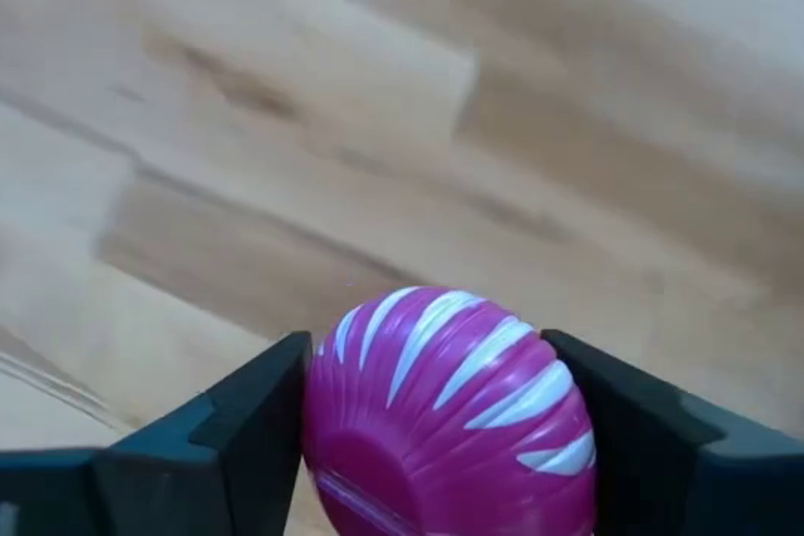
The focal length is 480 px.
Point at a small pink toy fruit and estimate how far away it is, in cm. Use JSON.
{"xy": [448, 432], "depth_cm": 6.8}
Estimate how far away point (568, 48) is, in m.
0.189
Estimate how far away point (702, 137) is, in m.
0.188
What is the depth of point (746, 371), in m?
0.181
